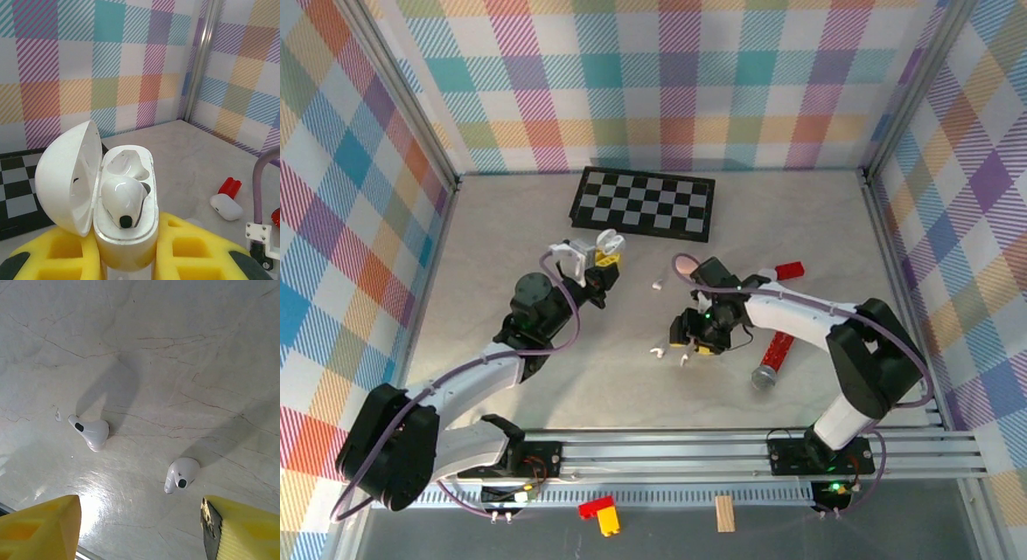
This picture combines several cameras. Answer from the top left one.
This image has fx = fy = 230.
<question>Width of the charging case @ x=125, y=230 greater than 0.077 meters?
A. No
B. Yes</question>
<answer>A. No</answer>
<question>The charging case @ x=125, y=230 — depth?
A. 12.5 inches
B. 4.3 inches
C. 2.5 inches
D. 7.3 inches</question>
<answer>C. 2.5 inches</answer>
